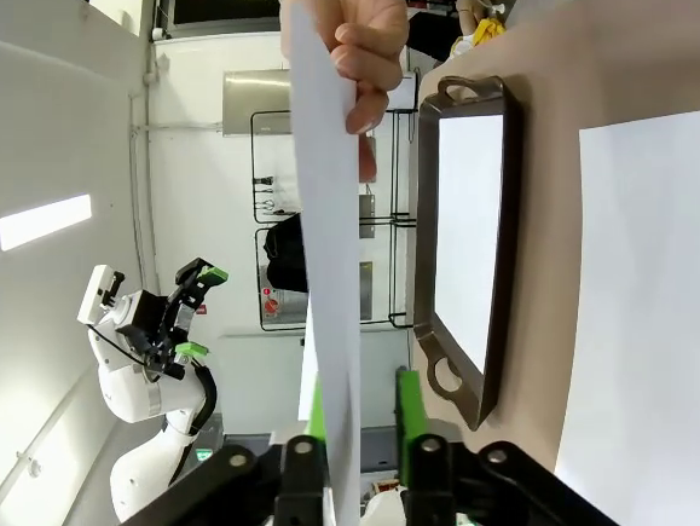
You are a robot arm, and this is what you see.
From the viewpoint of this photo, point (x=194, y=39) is 3.952 m away.
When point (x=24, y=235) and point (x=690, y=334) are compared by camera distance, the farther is point (x=24, y=235).
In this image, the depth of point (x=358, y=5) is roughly 0.250 m.
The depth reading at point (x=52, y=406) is 2.119 m.
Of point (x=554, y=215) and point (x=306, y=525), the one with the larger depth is point (x=554, y=215).
